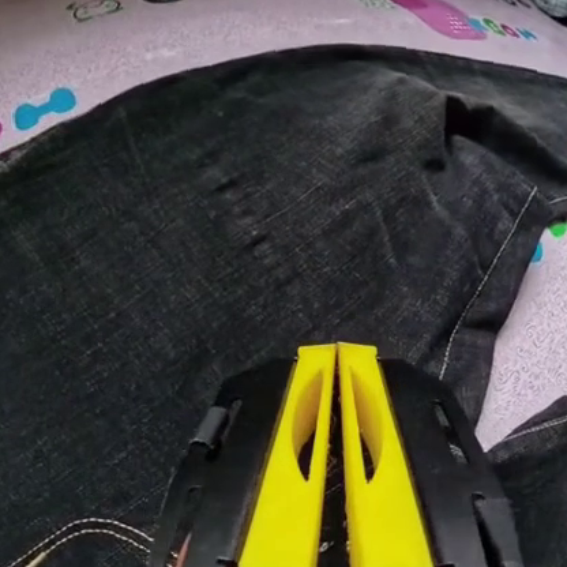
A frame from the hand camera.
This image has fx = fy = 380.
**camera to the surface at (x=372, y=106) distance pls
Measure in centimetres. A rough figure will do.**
About 34 centimetres.

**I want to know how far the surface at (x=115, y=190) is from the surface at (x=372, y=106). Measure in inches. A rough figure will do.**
Straight line: 9 inches.

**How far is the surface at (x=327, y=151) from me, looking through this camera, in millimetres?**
303 millimetres from the camera.

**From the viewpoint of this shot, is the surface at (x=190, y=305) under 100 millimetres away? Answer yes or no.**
No

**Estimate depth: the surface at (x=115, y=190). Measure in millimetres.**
Estimated at 258 millimetres.

